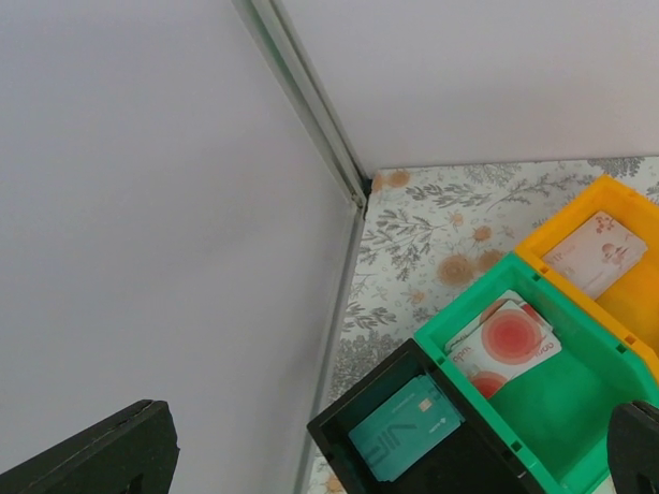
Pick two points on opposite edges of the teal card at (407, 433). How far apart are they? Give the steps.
Actual size ~ 5.8 cm
Opposite edges: (383, 404), (424, 453)
Size in the image = sqrt((424 - 383)**2 + (453 - 404)**2) = 64 px
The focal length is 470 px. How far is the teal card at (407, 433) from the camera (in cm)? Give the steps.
Depth = focal length * actual size / size in the image = 470 * 5.8 / 64 = 42.6 cm
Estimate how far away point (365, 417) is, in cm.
44.0
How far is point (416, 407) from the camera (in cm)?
43.6
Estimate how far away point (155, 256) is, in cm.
33.0
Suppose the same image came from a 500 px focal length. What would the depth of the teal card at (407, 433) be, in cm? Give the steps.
Depth = focal length * actual size / size in the image = 500 * 5.8 / 64 = 45.3 cm
